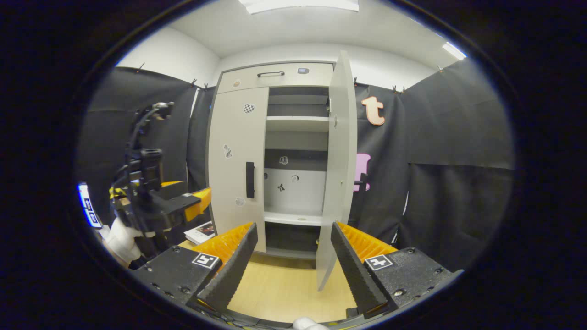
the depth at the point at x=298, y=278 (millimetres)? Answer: 202 millimetres
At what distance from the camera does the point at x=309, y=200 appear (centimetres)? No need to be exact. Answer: 31 centimetres
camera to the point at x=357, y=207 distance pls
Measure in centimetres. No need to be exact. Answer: 37 centimetres
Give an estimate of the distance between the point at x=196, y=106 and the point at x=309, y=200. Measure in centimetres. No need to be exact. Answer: 45 centimetres
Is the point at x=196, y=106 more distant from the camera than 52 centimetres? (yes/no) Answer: no
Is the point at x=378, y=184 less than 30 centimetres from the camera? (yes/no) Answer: no
